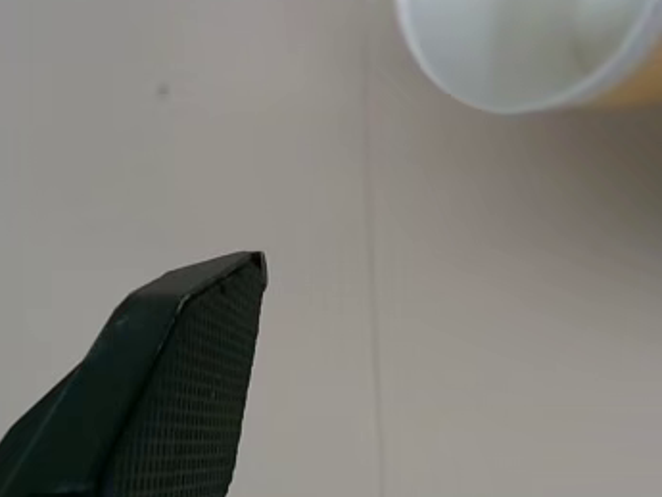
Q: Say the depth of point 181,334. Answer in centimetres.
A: 7.6 cm
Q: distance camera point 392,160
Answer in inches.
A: 12.5 in
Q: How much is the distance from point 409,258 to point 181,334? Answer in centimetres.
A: 24.3 cm
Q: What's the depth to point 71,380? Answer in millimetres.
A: 71 mm
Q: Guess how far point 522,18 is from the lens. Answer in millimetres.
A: 219 mm
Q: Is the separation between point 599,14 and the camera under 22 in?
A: yes
